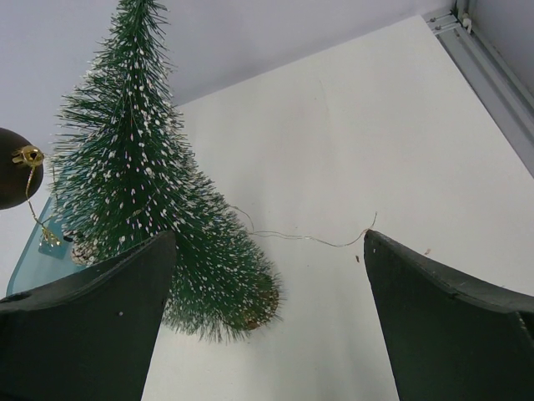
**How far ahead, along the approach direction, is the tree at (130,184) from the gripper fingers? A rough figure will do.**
approx. 1 in

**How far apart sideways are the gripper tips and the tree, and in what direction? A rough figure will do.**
left 3 in

